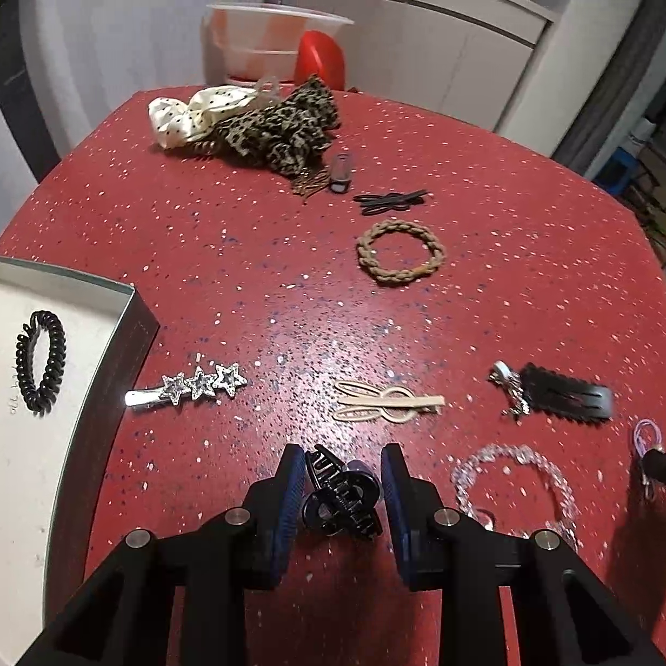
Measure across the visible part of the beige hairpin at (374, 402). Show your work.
True span ~ 5.2 cm
Opposite edges: (336, 400), (438, 407)
Apparent span = sqrt((438 - 336)**2 + (407 - 400)**2) = 102 px
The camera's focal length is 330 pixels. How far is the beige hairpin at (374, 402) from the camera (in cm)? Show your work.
Depth = focal length * true span / apparent span = 330 * 5.2 / 102 = 16.8 cm
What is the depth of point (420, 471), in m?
0.156
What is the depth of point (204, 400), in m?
0.155
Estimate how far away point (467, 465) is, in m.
0.159
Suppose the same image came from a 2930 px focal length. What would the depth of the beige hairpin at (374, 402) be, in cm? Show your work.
Depth = focal length * true span / apparent span = 2930 * 5.2 / 102 = 149.4 cm
